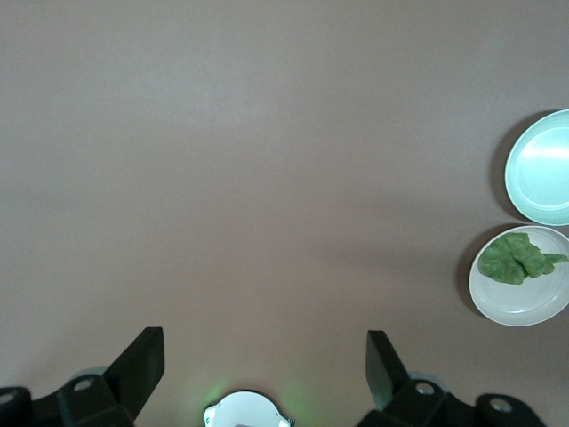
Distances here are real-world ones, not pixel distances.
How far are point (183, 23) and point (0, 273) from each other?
62.6cm

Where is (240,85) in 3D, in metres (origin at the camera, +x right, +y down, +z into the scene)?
(-0.082, -0.231, 0.603)

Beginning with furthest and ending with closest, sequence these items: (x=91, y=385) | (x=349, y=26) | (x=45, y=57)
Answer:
(x=45, y=57) > (x=349, y=26) > (x=91, y=385)

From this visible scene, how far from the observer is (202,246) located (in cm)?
67.2

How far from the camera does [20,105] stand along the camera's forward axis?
24.84 inches

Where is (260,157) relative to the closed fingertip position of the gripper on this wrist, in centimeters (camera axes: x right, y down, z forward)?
(-3.8, -17.0, 46.4)

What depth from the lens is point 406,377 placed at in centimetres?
11.5

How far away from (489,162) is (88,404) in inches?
26.52

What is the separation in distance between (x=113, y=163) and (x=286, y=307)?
0.434 m

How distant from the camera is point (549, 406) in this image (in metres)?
0.706

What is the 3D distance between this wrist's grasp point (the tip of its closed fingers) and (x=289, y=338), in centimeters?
57.2

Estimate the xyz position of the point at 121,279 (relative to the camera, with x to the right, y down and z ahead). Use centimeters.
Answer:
(-33.8, 12.7, 69.8)

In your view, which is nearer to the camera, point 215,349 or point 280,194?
point 280,194

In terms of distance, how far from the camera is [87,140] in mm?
638

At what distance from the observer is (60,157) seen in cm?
64.9

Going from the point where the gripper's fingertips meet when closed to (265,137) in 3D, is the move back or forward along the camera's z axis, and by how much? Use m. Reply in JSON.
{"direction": "forward", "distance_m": 0.456}

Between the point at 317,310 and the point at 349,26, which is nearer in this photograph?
the point at 349,26

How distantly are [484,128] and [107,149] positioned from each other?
68.3 cm

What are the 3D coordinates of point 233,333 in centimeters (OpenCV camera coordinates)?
(-11.1, 23.9, 71.0)

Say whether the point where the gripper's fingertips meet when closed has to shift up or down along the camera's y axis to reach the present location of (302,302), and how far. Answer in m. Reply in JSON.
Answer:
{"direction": "down", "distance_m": 0.108}

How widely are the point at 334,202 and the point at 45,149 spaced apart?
55.5 cm

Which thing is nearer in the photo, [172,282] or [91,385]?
[91,385]

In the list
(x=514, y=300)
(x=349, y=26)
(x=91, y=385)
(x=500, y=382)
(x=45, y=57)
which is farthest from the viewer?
(x=500, y=382)

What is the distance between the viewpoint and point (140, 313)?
71.2cm

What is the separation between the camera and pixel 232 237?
0.665 meters

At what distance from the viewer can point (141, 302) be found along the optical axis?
0.706 metres

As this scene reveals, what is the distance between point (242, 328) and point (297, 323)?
0.114 metres
